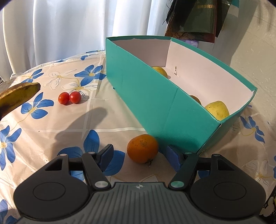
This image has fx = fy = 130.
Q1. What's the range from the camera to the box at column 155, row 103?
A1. 16.5 centimetres

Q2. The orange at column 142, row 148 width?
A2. 4.1 centimetres

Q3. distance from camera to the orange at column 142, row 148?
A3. 15.5 centimetres

